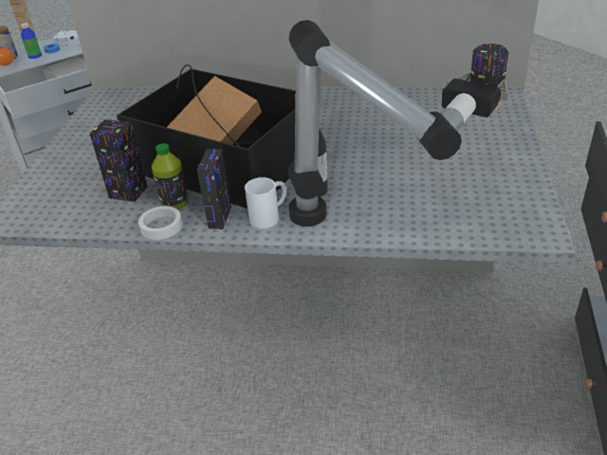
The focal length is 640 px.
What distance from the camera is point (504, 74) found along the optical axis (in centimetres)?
136.4

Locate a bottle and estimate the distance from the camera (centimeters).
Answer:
[169,178], 149.2 centimeters

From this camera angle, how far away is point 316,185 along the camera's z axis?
1.406 metres

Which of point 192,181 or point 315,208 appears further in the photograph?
point 192,181

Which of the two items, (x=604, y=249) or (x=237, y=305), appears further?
(x=237, y=305)

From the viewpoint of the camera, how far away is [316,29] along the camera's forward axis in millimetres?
1214

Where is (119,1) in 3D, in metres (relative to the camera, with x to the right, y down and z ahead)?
(-0.563, -0.690, 1.942)

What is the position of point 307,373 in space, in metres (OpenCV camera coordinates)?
(0.014, 0.484, 2.103)

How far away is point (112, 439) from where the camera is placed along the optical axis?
194.9 centimetres

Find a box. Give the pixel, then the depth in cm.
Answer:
(119,159), 151.2 cm

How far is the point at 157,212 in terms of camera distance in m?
1.519

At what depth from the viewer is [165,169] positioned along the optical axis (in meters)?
1.479

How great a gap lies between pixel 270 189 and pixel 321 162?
13.6 cm

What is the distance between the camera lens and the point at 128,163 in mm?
1532

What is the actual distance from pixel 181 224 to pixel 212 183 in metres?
0.157

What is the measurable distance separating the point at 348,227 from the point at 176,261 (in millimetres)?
1302

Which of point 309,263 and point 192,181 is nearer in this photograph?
point 192,181

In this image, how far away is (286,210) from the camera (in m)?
1.520

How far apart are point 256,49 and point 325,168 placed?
65.2 cm
